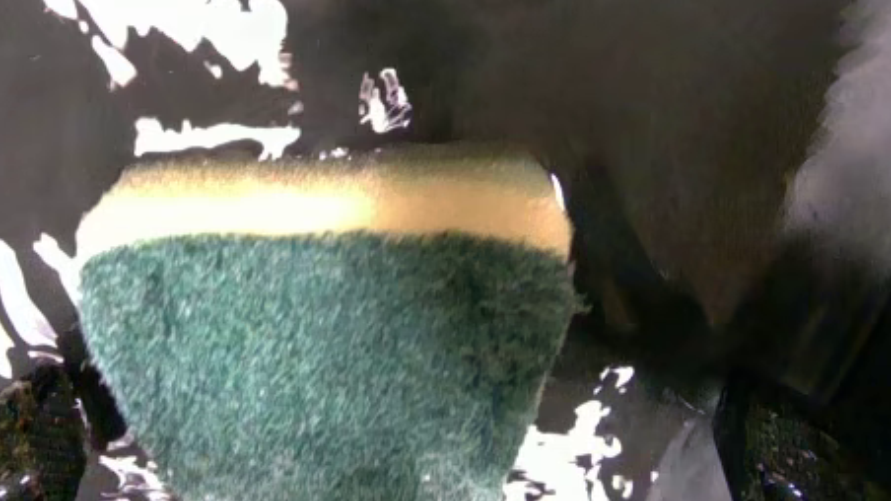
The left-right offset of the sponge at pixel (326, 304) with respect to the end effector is 0.7 centimetres left.
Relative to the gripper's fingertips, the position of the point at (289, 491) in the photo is lower.
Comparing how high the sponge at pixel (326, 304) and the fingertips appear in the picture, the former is higher.
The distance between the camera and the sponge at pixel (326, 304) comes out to 7.4 centimetres.
